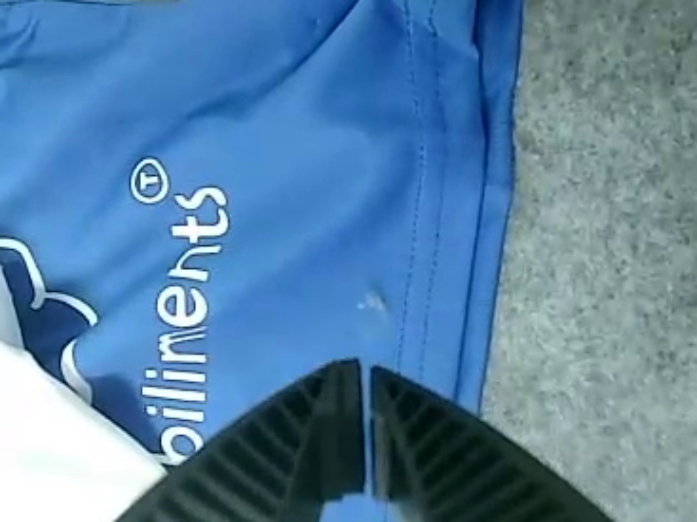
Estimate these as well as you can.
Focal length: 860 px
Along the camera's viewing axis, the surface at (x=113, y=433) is 25 cm out.
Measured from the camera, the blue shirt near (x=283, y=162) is 22 cm away.
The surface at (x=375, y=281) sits 24 cm from the camera.
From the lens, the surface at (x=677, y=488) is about 24 cm away.
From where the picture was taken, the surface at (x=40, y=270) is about 26 cm away.
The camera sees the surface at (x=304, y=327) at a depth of 25 cm.
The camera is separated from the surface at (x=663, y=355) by 23 cm.
